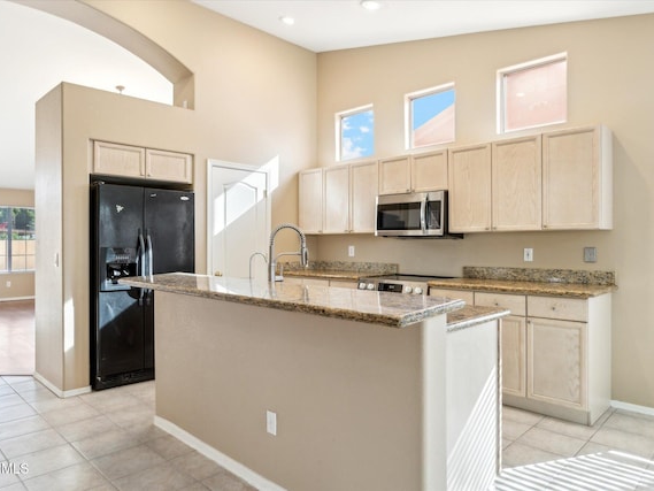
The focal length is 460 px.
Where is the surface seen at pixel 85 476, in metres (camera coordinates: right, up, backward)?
(-1.29, -1.24, -2.43)

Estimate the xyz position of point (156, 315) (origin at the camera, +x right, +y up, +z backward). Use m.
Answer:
(-1.16, -0.48, -3.11)

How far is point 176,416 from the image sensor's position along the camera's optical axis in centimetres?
295

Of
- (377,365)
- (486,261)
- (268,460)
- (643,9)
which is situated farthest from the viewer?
(486,261)

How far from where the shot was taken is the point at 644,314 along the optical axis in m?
3.48

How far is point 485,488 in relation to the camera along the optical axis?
227 centimetres

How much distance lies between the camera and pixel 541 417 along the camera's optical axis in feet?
11.0

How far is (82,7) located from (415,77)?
10.4 feet

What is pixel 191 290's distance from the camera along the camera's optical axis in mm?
2286

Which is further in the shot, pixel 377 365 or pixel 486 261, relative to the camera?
pixel 486 261

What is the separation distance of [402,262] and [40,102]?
3.80 metres

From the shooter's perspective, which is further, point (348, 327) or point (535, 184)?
point (535, 184)

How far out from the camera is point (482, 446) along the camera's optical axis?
2.23 m

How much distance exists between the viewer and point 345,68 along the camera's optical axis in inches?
217

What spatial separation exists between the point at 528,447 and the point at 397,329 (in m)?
1.72

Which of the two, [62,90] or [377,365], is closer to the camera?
[377,365]

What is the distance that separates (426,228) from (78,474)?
3206 mm

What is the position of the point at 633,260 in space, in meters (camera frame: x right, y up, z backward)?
(2.28, -0.11, -3.50)

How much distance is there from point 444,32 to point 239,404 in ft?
12.7

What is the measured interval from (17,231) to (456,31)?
9870 mm

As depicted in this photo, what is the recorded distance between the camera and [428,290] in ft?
13.0

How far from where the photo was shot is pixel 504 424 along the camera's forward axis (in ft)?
10.6

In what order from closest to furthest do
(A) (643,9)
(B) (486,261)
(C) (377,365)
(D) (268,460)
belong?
(C) (377,365) → (D) (268,460) → (A) (643,9) → (B) (486,261)
